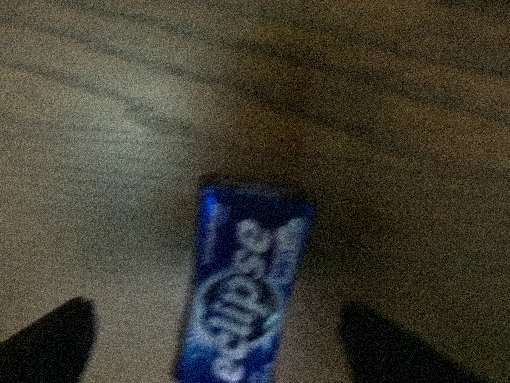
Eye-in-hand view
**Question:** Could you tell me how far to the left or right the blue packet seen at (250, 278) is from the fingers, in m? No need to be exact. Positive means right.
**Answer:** 0.01

